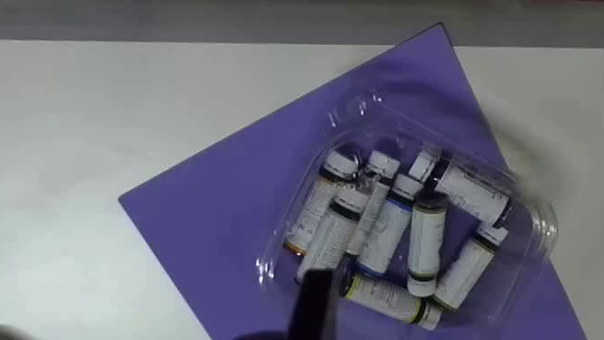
(1) Tell me the distance from the viewpoint to the spot at 507,109.
Solution: The camera is 48.1 cm from the spot at 507,109.
(2) Give an estimate of the distance between the spot at 546,176 and the spot at 276,11.
Solution: About 23.7 cm apart.
(3) what is distance of the spot at 276,11 to the camera
Solution: 46.3 cm.
(4) I'd like to know the distance between the spot at 271,8 and the spot at 497,94.
Solution: About 17.4 cm apart.
(5) I'm wondering how far the spot at 585,61 is from the spot at 218,219.
Solution: My estimate is 29.9 cm.
(6) Is it more than 100 cm from the camera to the spot at 546,176?
Solution: Nope
(7) Determine whether the spot at 497,94 is positioned at a distance of less than 60 cm from the camera.
Solution: Yep
(8) Along the viewing direction, how far away is the spot at 585,61?
Solution: I'd say 48.0 cm.
